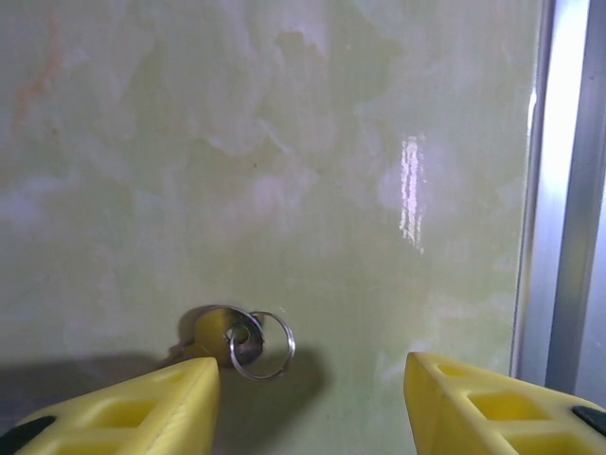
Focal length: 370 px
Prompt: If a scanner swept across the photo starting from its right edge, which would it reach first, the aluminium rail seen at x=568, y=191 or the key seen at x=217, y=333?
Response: the aluminium rail

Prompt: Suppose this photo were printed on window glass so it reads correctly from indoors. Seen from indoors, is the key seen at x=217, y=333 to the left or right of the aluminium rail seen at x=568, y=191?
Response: left

